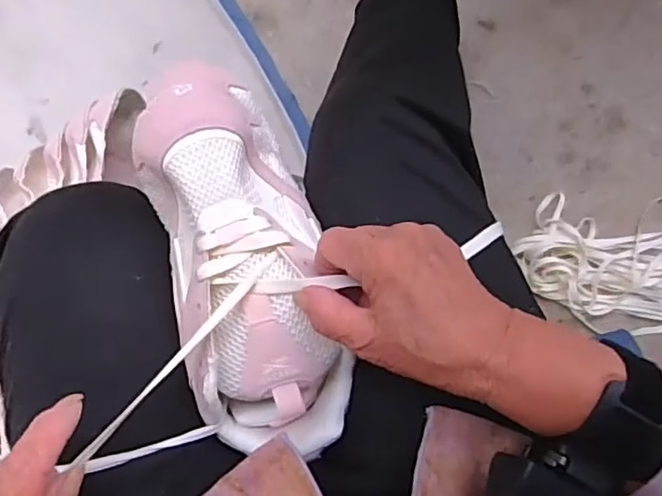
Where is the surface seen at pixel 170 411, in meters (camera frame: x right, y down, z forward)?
(-0.094, 0.097, 0.353)

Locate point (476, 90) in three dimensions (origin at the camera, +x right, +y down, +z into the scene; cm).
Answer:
(18.7, -20.3, 77.0)

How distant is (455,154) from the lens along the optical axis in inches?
15.44

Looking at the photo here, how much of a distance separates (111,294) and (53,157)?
285 mm

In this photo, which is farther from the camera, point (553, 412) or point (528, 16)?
point (528, 16)

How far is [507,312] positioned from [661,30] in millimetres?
679

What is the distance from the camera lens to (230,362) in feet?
1.14

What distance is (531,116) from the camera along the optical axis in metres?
0.75

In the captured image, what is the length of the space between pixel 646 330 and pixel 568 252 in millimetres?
155

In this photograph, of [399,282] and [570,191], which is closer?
[399,282]

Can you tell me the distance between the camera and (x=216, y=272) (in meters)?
0.34

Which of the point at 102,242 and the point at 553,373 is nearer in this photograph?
the point at 553,373

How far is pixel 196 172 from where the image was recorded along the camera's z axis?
1.090 feet

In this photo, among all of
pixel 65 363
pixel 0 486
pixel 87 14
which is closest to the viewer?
pixel 0 486

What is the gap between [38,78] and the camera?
0.71 m

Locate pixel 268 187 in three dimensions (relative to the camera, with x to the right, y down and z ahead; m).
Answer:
(-0.038, -0.037, 0.363)

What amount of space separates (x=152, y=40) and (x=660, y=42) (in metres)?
0.65

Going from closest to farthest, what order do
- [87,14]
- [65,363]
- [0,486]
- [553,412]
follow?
[0,486] → [553,412] → [65,363] → [87,14]

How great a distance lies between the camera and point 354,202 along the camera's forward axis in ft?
1.24

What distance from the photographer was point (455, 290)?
0.29 metres

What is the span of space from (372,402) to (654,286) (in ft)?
1.80

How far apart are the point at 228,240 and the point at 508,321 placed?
156mm

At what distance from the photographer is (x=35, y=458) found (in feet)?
0.81
